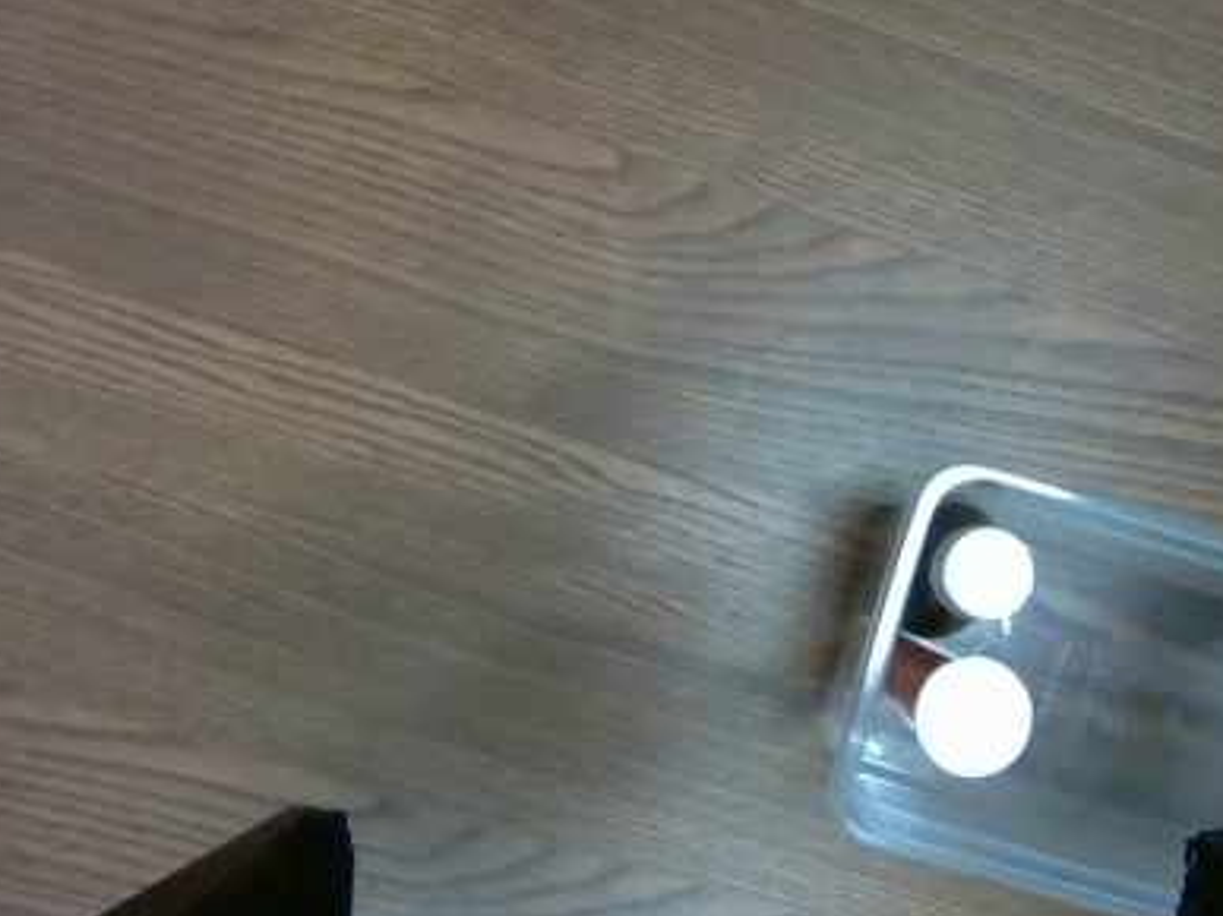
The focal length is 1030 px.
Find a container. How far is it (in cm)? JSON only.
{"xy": [1161, 642], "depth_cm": 45.0}
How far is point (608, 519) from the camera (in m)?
0.426
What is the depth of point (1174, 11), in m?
0.461
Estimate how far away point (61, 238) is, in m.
0.406
